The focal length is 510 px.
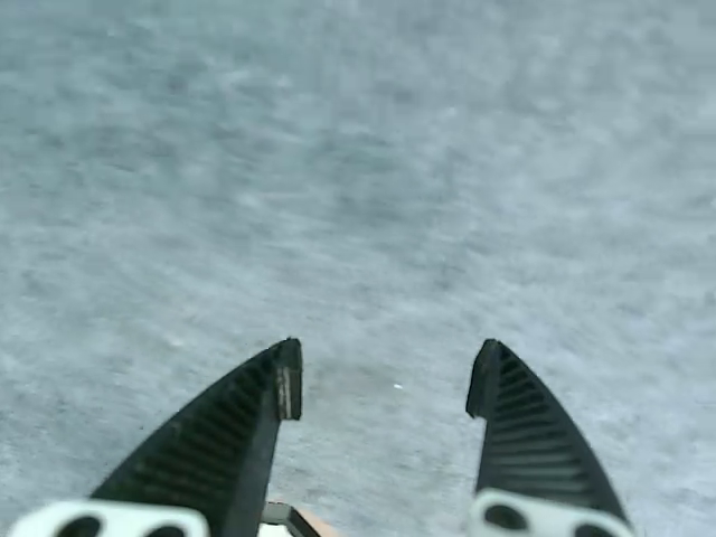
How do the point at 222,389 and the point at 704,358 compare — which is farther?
the point at 704,358

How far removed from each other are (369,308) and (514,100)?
7.0 cm

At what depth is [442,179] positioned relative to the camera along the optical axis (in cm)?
13.1

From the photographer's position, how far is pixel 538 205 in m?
0.133

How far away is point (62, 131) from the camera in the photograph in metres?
0.129

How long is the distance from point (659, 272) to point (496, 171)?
5.7cm

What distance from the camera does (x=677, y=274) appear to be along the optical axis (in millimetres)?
142

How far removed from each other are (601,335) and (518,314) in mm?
27

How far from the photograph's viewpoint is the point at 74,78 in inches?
4.80

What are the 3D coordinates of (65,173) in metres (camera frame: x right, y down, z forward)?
(-0.076, -0.024, 0.136)

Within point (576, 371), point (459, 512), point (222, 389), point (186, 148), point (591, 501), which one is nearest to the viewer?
point (591, 501)

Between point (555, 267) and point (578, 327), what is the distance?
24 mm

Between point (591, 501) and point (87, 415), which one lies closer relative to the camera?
point (591, 501)

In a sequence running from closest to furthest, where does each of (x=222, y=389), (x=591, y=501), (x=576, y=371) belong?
(x=591, y=501) < (x=222, y=389) < (x=576, y=371)

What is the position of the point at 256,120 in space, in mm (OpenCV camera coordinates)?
(-23, -35, 125)

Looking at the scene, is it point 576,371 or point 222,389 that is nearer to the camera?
point 222,389

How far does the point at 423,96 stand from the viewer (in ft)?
0.393

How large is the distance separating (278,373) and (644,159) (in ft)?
0.336

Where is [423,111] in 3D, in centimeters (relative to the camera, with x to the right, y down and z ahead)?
(1.7, -3.6, 12.2)

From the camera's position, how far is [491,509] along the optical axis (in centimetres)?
7.5

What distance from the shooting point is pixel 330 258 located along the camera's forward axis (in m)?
0.145

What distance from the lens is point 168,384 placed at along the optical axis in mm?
176

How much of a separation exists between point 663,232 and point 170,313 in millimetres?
144
